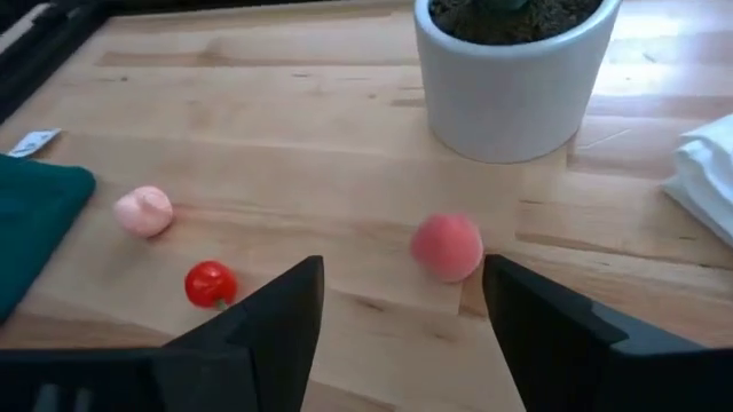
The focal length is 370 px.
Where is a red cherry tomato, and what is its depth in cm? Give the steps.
Location: (211, 284)
Opposite edges: (211, 260), (211, 307)
Size in pixels = 307 - 260 = 47 px
Physical size ≈ 2.5 cm
Depth = focal length × physical size / size in pixels = 370 × 2.5 / 47 = 19.7 cm
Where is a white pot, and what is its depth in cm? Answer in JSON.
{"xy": [517, 79], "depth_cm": 16.4}
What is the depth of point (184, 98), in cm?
32.3
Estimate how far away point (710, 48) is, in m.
0.228
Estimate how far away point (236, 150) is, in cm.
27.2
